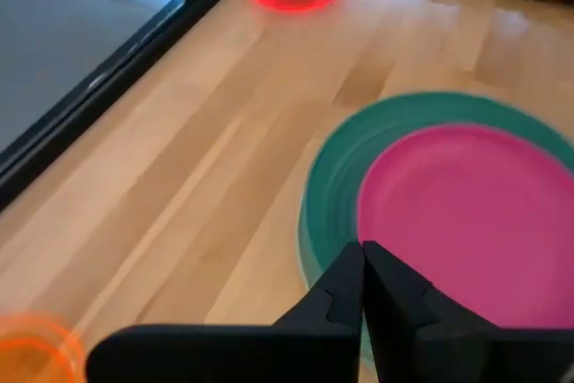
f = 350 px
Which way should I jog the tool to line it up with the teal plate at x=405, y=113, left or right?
right
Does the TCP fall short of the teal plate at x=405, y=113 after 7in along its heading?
yes
